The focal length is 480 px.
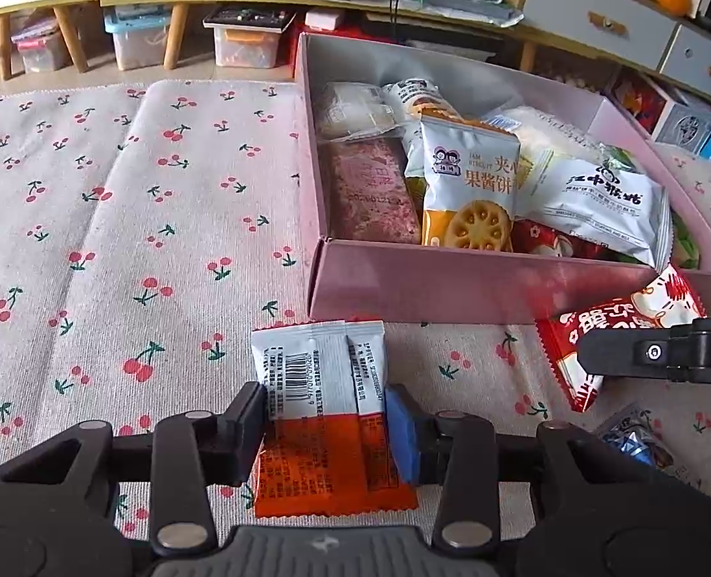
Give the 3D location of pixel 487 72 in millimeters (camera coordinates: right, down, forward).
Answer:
(98, -155, 315)

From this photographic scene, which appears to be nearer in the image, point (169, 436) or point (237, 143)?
point (169, 436)

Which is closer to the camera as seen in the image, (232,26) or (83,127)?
(83,127)

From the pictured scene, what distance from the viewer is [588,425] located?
0.610 feet

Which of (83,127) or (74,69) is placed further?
(74,69)

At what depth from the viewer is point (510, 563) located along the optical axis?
56 millimetres

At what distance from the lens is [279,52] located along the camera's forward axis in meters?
1.000

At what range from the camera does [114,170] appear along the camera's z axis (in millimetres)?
236

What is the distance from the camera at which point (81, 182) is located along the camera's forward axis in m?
0.226

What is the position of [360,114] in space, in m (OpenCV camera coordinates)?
(0.003, -0.082, 0.219)

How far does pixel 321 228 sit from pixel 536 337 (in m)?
0.117

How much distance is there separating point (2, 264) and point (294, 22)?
37.55 inches

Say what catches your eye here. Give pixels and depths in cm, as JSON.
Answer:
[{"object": "white-and-orange snack packet", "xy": [322, 374], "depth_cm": 14.9}, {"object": "pink box", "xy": [458, 290], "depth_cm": 18.7}, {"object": "cherry-print cloth", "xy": [37, 231], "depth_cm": 19.9}]

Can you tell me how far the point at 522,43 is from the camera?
102.4cm

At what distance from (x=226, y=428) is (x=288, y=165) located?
184mm

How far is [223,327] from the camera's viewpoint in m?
0.187

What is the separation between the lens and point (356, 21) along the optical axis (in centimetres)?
94.5

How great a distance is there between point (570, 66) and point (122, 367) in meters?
1.509
